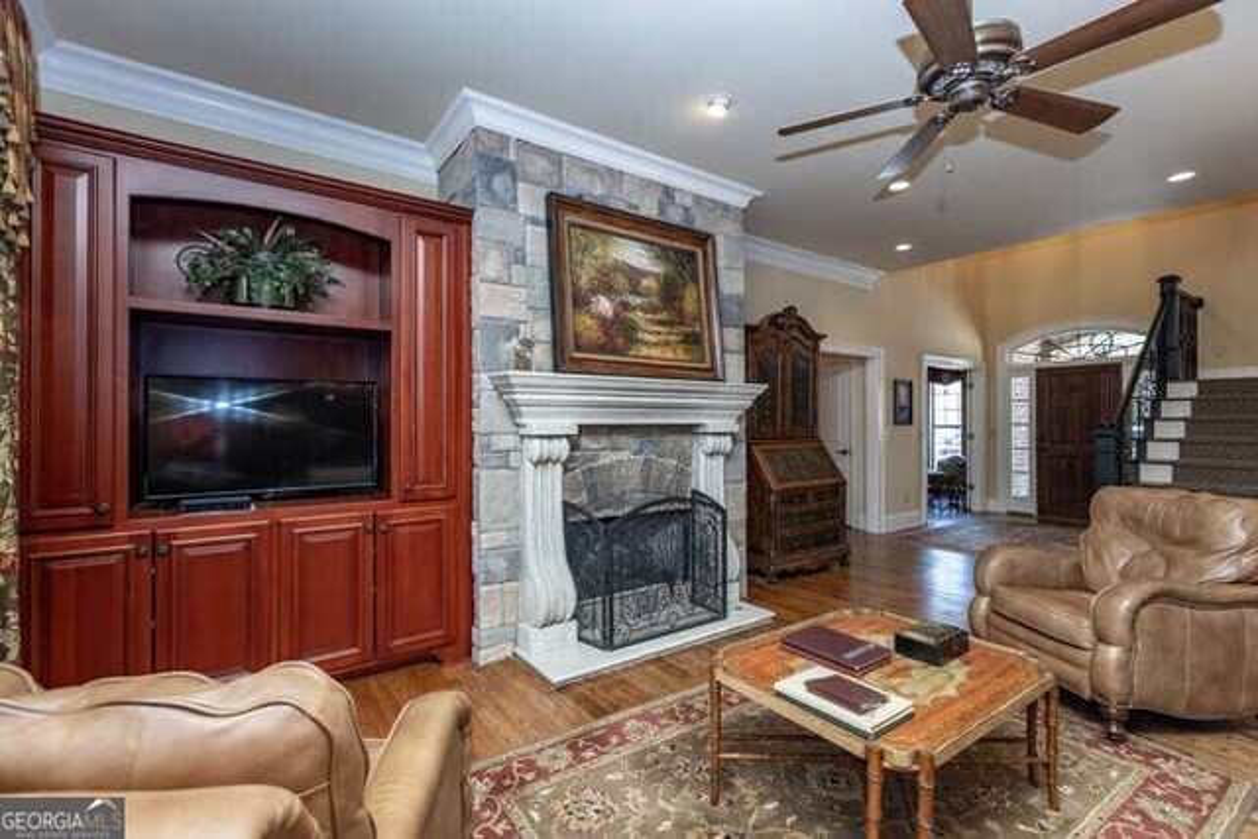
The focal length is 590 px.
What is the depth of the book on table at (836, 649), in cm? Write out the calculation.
Edge pixels: (787, 632), (882, 665)
Physical size ≈ 34.4 cm
Size in pixels = √((882 − 787)² + (665 − 632)²) = 101 px
Depth = focal length × physical size ÷ size in pixels = 590 × 34.4 ÷ 101 = 201.0 cm
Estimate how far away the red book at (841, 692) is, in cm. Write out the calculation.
Edge pixels: (804, 682), (888, 700)
Physical size ≈ 24.9 cm
Size in pixels = √((888 − 804)² + (700 − 682)²) = 86 px
Depth = focal length × physical size ÷ size in pixels = 590 × 24.9 ÷ 86 = 170.8 cm
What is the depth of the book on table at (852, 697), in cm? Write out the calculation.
Edge pixels: (782, 678), (899, 724)
Physical size ≈ 34.9 cm
Size in pixels = √((899 − 782)² + (724 − 678)²) = 126 px
Depth = focal length × physical size ÷ size in pixels = 590 × 34.9 ÷ 126 = 163.4 cm
